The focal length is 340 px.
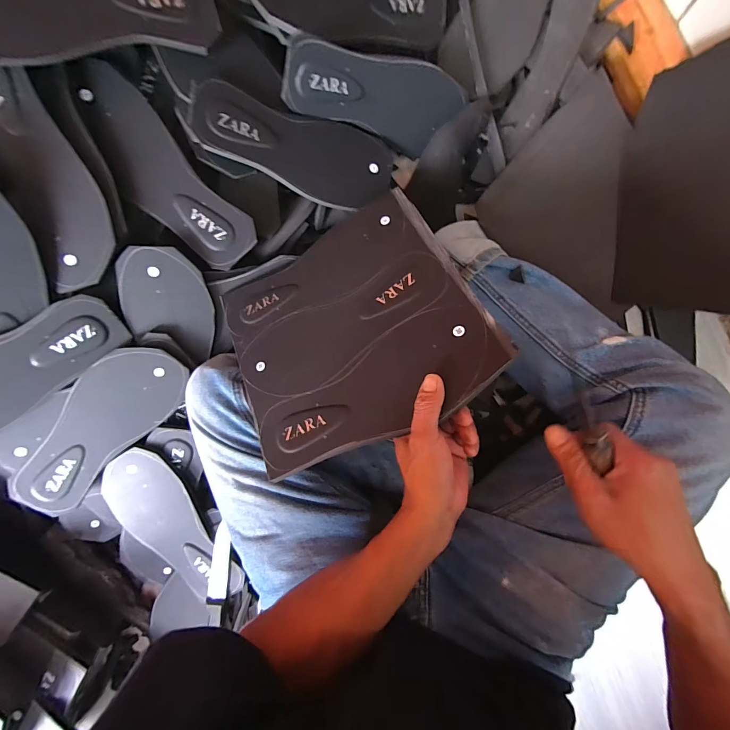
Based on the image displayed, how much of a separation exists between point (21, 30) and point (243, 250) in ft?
0.891

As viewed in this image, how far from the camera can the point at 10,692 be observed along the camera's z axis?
1.344 ft

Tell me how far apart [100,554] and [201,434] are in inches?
12.10

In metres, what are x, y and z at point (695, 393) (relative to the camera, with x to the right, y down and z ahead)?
(0.304, 0.027, 0.313)

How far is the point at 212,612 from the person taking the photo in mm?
473

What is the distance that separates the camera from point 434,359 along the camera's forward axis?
0.314m

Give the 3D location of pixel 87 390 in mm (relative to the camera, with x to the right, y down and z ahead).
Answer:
(-336, 31, 412)

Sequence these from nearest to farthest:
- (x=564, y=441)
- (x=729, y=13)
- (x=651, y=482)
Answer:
1. (x=651, y=482)
2. (x=564, y=441)
3. (x=729, y=13)

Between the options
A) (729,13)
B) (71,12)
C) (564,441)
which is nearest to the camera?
(564,441)

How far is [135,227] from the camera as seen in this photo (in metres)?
0.417

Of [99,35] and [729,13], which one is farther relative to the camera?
[729,13]

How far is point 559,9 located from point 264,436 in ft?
2.129

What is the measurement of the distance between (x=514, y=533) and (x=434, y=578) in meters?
0.100

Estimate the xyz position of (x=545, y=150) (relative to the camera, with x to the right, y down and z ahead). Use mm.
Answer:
(239, -284, 449)

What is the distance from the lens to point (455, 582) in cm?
36.8

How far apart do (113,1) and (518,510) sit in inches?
26.43

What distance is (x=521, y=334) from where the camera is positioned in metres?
0.398

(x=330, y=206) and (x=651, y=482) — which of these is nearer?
(x=651, y=482)

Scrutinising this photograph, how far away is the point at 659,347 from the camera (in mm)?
365

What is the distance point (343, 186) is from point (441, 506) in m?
0.420

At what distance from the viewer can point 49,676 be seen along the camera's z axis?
0.428 meters

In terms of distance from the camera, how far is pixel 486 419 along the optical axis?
0.493 m

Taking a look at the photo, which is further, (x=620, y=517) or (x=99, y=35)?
(x=99, y=35)
